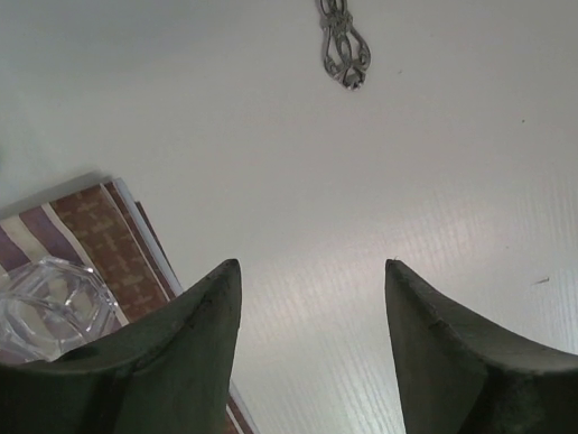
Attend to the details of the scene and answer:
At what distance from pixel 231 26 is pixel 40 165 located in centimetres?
12.4

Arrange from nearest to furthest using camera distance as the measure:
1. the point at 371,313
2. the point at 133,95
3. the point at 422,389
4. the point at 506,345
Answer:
the point at 506,345, the point at 422,389, the point at 133,95, the point at 371,313

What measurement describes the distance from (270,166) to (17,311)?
169mm

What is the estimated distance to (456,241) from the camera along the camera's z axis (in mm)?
273

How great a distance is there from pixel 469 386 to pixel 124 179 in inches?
8.62

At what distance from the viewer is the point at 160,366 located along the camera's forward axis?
0.075 meters

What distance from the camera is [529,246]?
27.9 centimetres

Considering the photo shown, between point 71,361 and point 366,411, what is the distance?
28.5cm

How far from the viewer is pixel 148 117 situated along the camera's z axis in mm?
234

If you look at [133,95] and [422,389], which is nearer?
[422,389]

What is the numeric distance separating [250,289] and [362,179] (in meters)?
0.096

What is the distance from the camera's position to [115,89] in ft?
0.751

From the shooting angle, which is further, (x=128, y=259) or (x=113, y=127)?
(x=128, y=259)

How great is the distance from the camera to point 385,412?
31.5 cm

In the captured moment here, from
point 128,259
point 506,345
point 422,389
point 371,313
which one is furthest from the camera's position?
point 371,313

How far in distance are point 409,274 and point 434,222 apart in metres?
0.152

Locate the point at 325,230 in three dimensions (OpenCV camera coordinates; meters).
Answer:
(0.022, 0.008, 0.263)

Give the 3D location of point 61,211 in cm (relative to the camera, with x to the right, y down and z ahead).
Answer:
(-12.2, -0.3, 24.0)

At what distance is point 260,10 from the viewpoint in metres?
0.221

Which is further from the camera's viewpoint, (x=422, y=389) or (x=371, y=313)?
(x=371, y=313)

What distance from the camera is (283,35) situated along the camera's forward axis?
0.226 m

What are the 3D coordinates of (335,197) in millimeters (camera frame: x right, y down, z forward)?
(28, -11, 257)

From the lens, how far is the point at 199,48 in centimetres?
22.5
